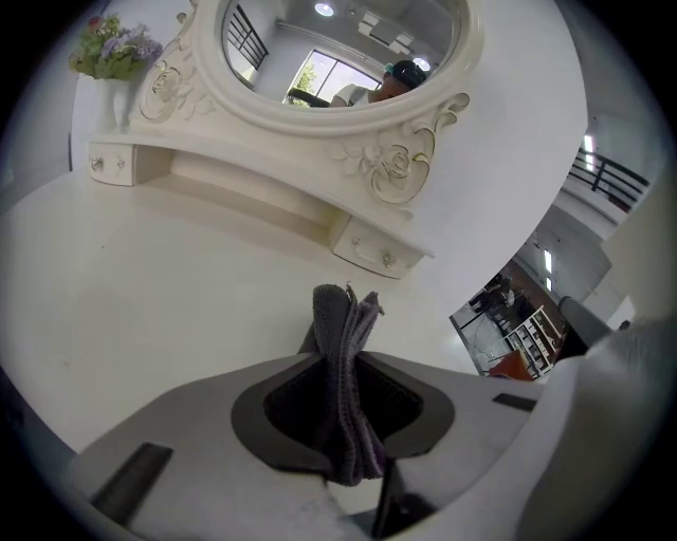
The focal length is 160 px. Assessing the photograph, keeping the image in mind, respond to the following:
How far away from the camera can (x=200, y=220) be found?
0.172 m

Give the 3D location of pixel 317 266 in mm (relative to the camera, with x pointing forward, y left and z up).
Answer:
(229, 30, 8)

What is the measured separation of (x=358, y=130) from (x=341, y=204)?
16.4 cm

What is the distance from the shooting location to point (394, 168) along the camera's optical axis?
26.4cm

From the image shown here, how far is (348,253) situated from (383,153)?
0.204m

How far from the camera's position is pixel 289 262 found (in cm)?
20.6

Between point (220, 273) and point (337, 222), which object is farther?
point (337, 222)

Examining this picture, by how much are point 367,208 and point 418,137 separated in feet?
0.598

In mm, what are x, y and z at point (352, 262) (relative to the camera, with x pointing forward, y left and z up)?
(278, -24, 17)

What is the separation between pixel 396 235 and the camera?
23.1 centimetres

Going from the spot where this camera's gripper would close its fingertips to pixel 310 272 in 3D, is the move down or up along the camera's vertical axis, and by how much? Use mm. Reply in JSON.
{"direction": "up", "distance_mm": 53}

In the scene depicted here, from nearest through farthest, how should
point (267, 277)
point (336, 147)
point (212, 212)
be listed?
point (267, 277)
point (212, 212)
point (336, 147)

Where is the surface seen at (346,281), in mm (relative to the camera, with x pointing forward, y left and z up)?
(237, -11, -14)

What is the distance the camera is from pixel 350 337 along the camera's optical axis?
97 millimetres

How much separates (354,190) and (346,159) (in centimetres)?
6.6

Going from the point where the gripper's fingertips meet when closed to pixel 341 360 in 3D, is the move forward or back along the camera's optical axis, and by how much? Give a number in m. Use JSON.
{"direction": "back", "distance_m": 0.020}

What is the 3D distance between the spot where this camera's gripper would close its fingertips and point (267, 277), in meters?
0.117

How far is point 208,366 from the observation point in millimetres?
85

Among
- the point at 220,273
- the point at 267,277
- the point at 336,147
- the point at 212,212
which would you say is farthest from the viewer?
the point at 336,147

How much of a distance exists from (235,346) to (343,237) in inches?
8.13

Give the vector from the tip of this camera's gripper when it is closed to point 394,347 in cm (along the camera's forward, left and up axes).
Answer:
(7.8, -6.3, -4.3)

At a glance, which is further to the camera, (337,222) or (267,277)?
(337,222)

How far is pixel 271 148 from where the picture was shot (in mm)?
238

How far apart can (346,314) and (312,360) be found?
37 mm

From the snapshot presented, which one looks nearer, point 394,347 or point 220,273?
point 220,273

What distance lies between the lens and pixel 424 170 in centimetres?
28.2

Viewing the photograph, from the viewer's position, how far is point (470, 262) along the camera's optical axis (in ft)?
1.752
